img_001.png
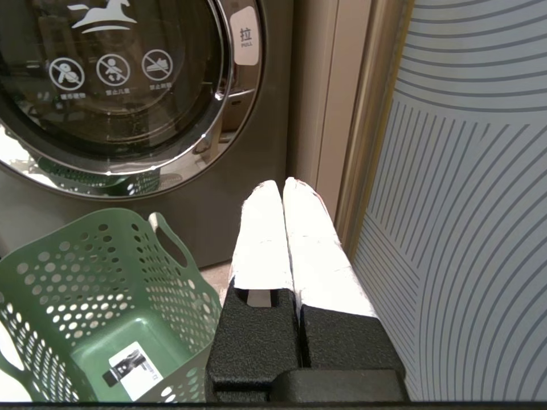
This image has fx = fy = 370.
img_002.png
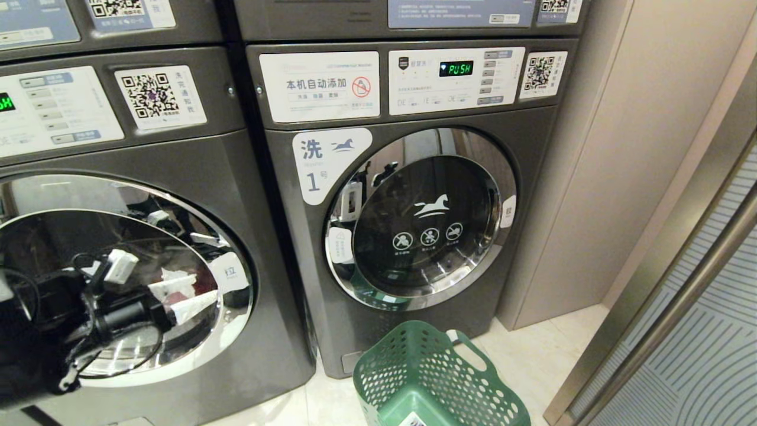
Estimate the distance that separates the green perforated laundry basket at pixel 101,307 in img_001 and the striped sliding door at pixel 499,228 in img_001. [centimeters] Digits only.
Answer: 76.0
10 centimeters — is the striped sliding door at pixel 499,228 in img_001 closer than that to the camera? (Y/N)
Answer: N.
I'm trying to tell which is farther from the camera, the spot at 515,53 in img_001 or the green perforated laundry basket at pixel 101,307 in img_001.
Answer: green perforated laundry basket at pixel 101,307 in img_001
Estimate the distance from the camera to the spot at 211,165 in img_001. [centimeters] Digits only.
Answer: 76.5
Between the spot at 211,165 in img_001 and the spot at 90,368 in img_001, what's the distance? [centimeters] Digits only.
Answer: 50.0
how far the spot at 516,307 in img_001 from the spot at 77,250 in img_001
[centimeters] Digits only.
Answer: 69.2
